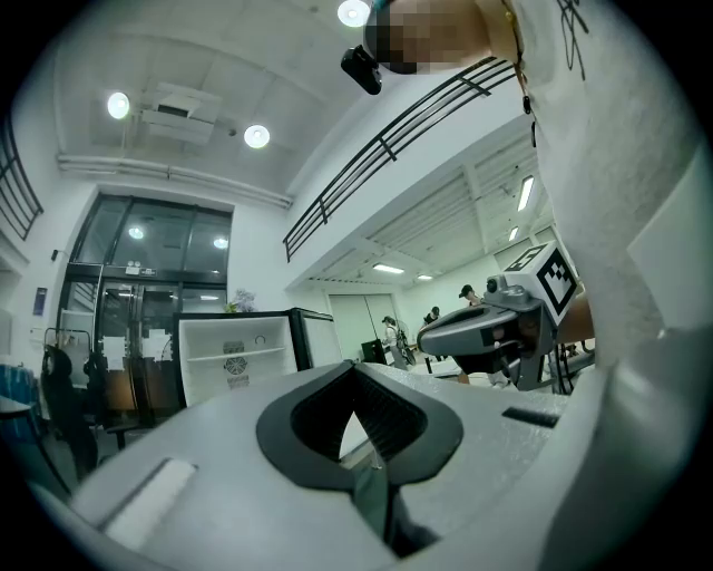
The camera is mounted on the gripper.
distance the distant fridge at 233,358 and pixel 227,339
Use feet.
0.3 feet.
Can you tell me whether pixel 419,137 or the distant fridge at 233,358 is closer to the camera?
The distant fridge at 233,358.
checking depth order, pixel 436,236 or pixel 227,339 nearer the camera?
Pixel 227,339.
Going by depth from the camera, is pixel 300,258 the nearer one relative to pixel 406,223?
No.
What is the direct line distance between pixel 436,236 and pixel 406,223, in feet?
3.6 feet.
Estimate how far pixel 236,203 lies from pixel 300,258 in the physical scene. Use feet.
7.7 feet.
Let me check the distance from pixel 261,154 to pixel 419,137. Use feet.
11.9 feet.
